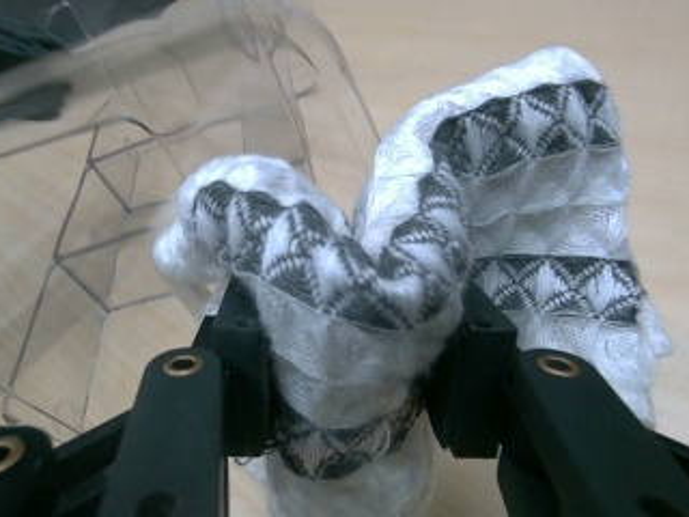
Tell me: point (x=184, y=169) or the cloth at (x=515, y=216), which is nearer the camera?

the cloth at (x=515, y=216)

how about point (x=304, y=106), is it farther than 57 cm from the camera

no

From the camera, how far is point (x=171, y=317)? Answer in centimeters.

22.1 cm

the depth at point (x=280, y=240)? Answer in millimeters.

64 mm

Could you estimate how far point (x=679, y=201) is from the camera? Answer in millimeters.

215 mm

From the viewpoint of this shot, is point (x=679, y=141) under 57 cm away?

yes

